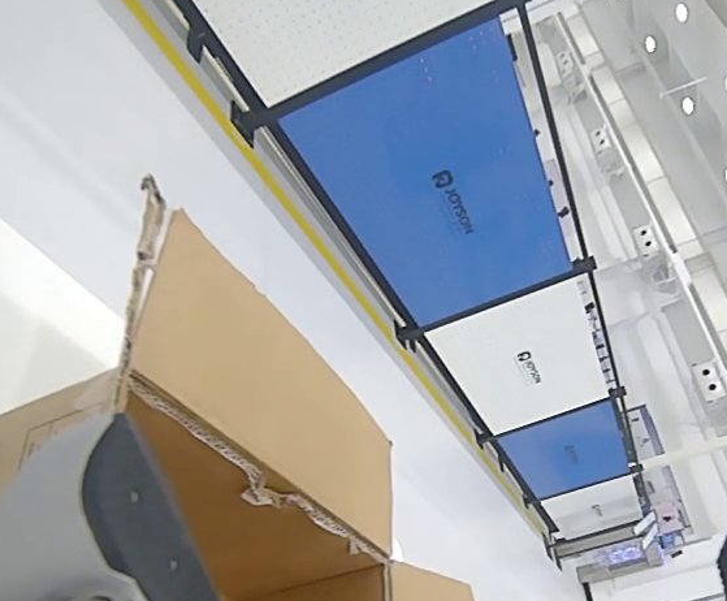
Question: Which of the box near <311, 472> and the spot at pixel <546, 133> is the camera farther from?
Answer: the spot at pixel <546, 133>

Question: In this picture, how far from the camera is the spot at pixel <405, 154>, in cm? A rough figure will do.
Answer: 277 cm

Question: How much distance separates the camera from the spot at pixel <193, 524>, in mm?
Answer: 439 mm

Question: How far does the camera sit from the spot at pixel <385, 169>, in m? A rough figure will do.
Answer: 2.82 m

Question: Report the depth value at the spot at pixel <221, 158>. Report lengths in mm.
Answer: 2388 mm

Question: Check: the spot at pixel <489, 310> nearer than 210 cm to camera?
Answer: no

